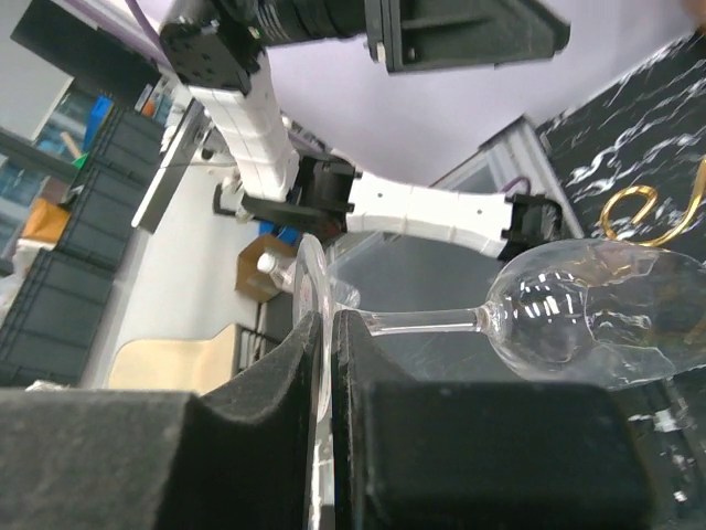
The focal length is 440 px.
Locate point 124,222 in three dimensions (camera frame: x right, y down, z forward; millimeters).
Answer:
(-1215, -246, 2281)

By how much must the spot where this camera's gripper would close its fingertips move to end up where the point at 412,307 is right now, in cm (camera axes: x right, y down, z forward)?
(11.4, 5.3, 64.2)

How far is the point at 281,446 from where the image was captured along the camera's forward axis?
0.214 feet

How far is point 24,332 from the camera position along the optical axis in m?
1.76

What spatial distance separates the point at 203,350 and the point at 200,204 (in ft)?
3.30

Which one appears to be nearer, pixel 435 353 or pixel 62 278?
pixel 435 353

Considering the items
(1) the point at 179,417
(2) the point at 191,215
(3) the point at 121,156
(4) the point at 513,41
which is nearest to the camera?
(1) the point at 179,417

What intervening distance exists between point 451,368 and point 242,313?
2.06 metres

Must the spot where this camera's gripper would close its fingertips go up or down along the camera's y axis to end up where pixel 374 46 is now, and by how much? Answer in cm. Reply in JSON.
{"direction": "up", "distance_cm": 14.5}

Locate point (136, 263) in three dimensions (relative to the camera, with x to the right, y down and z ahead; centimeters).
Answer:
(-114.3, -3.0, 226.9)

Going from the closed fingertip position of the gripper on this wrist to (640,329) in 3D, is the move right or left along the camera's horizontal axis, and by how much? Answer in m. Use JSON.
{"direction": "right", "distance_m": 0.117}

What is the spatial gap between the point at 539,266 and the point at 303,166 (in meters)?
0.41

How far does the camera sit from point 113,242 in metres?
2.20

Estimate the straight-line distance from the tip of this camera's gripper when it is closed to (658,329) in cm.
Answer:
12.6

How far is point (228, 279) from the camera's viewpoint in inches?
103.37

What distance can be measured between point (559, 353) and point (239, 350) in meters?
2.04

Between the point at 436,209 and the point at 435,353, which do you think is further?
the point at 435,353

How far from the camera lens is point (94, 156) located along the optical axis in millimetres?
2312

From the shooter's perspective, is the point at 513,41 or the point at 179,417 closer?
the point at 179,417

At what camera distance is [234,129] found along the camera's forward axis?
414mm

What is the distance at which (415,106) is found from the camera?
736mm

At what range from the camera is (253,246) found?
2.79 meters

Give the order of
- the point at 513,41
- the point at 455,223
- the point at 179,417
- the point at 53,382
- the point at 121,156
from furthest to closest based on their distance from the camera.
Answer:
the point at 121,156
the point at 53,382
the point at 455,223
the point at 513,41
the point at 179,417

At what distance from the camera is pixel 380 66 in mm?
675

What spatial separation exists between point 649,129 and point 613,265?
0.54 meters

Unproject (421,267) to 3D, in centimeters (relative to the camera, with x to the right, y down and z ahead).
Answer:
(12.7, -0.2, 81.3)

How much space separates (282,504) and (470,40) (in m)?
0.24
